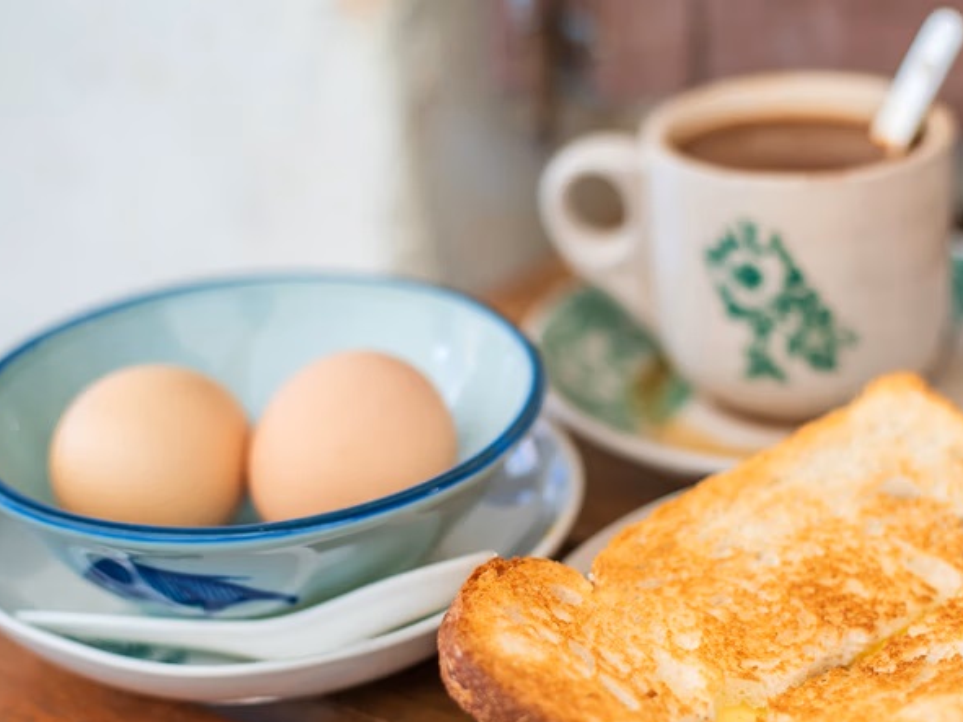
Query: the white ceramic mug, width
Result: 0.086 metres
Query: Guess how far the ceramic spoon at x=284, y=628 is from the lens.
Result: 0.392 metres
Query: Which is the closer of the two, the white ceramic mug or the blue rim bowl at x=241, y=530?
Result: the blue rim bowl
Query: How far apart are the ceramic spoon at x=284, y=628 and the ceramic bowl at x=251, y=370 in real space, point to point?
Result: 0.105 metres
